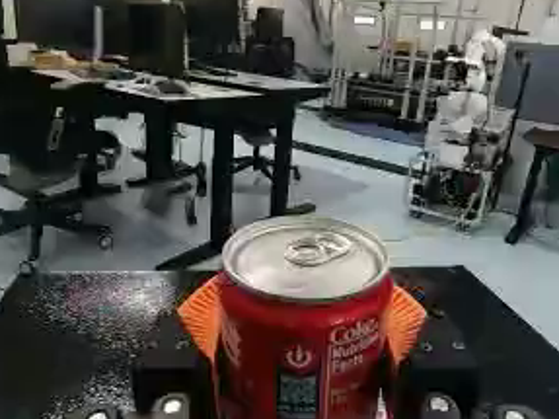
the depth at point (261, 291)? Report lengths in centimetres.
about 13.6 centimetres
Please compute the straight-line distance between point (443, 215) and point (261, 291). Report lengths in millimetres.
about 2926 millimetres
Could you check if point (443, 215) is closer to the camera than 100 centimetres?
no
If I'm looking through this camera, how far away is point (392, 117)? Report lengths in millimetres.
about 6092 millimetres
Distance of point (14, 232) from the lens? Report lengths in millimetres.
about 2347 millimetres
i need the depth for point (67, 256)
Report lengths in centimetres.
about 216.0 centimetres
